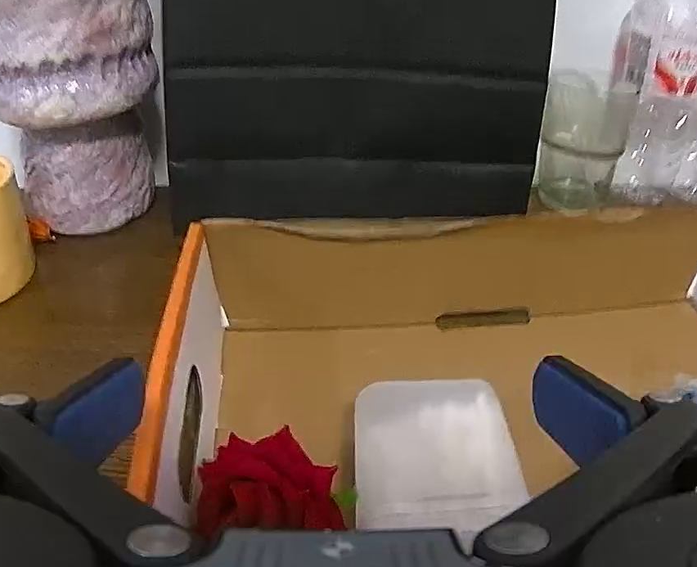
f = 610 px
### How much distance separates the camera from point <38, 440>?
Somewhere near 8.1 centimeters.

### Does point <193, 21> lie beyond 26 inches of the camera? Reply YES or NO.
NO.

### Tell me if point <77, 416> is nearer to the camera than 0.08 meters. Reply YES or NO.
NO.

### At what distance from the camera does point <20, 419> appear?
It's 8.6 centimeters away.

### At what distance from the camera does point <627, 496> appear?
Close to 7.1 centimeters.

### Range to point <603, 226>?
It's about 33.9 centimeters away.

